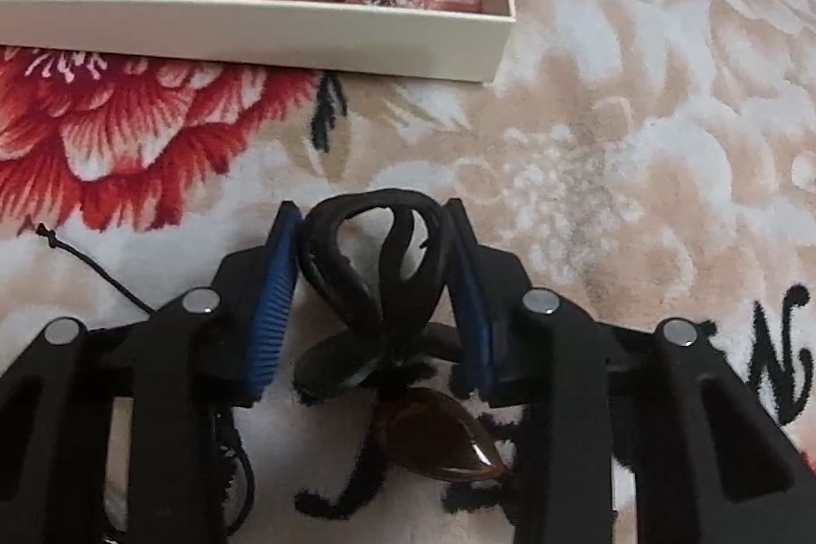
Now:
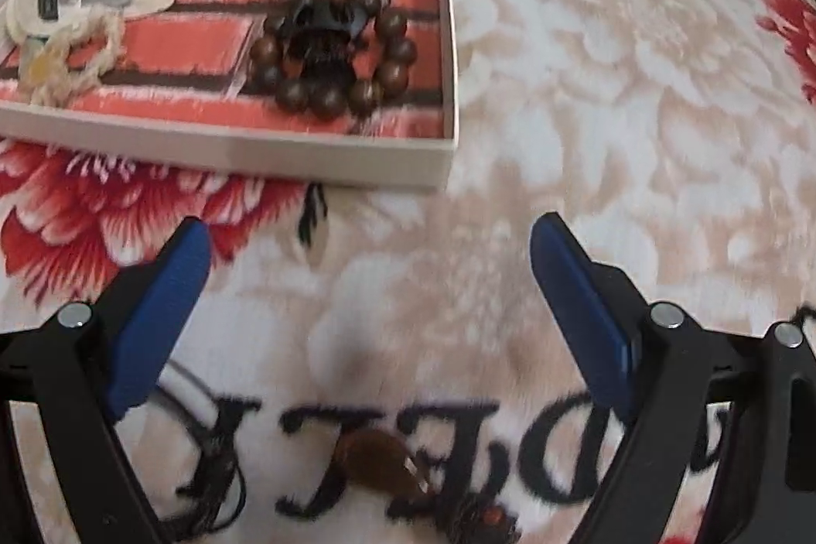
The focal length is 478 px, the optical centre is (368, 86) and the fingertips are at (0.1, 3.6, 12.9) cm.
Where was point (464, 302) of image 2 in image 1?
[525, 218]
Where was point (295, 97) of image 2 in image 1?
out of view
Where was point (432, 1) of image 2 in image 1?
out of view
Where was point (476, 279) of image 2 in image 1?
[537, 191]
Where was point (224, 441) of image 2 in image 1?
[221, 416]
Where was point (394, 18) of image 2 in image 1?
out of view
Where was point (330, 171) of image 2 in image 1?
[349, 57]
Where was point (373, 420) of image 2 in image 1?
[419, 381]
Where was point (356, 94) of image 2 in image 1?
out of view
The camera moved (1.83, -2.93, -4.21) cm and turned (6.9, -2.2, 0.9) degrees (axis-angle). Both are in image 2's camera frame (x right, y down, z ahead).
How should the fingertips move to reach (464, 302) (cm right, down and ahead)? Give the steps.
Match in image 1: (525, 218)
Lens distortion: large, but it has little effect on this depth
Without the rotation = (525, 218) rotated by (-6.9, 2.2, -0.9) degrees = (555, 282)
Disparity in x = 555 - 464 = 91 px
Pixels from centre = 555 - 368 = 187 px
Depth = (focal length × move right - pixels from centre × move ahead) / disparity = (478 × 1.83 - 187 × (-4.21)) / 91 = (874.74 - (-787.27)) / 91 = 1662.01 / 91 = 18.3 cm
Right of the camera ≈ 4.0 cm
Down from the camera ≈ 9.0 cm
Offset = (right, down, depth) - fingertips = (4.0, 9.0, 18.3) - (0.1, 3.6, 12.9) = (3.9, 5.4, 5.4) cm
Is that point where the fingertips would close? no
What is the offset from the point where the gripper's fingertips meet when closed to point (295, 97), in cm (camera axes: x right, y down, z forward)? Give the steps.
Match in image 1: out of view, so can't triangulate
Estimated depth ≈ 24.4 cm
Right of the camera = (x - centre x) × depth / focal length = (295 - 368) × 24.4 / 478 = -3.7 cm
Down from the camera = (y - centre y) × depth / focal length = (97 - 86) × 24.4 / 478 = 0.6 cm
Offset = (right, down, depth) - fingertips = (-3.7, 0.6, 24.4) - (0.1, 3.6, 12.9) = (-3.8, -3.0, 11.5) cm
Is that point where the fingertips would close? no
